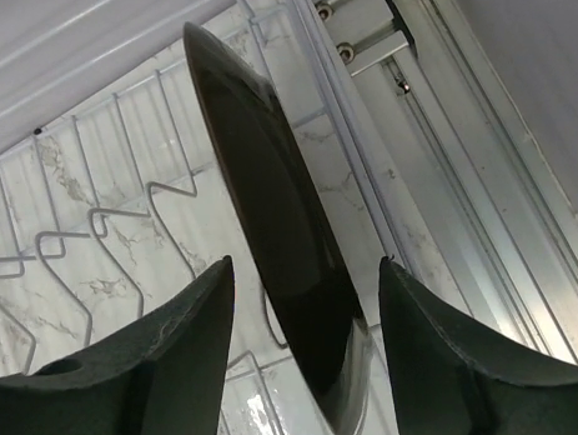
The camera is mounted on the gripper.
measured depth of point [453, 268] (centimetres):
25.2
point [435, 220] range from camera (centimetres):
25.7
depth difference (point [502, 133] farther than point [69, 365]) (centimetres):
18.7
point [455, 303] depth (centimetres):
24.3
